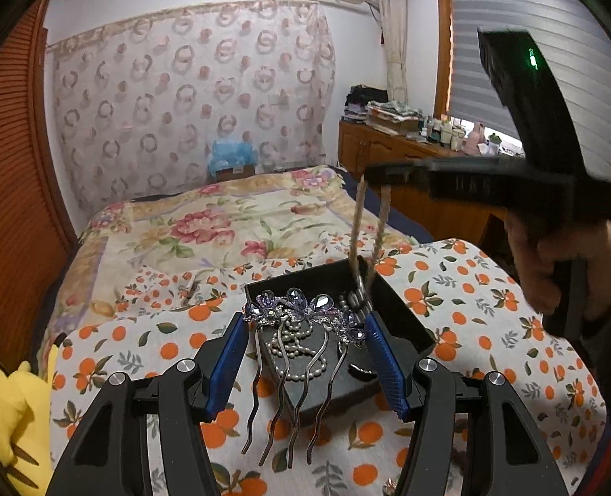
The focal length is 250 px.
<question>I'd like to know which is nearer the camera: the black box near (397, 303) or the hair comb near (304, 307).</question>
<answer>The hair comb.</answer>
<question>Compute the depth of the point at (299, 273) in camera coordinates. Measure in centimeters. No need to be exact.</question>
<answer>24 cm.</answer>
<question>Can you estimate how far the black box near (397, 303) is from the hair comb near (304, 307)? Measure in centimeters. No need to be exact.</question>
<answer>13 cm.</answer>
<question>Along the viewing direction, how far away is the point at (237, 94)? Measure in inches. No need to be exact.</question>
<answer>63 in.</answer>
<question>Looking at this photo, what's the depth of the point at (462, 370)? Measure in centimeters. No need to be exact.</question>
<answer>20 cm.</answer>
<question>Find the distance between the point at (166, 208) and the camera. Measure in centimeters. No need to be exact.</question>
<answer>109 cm.</answer>
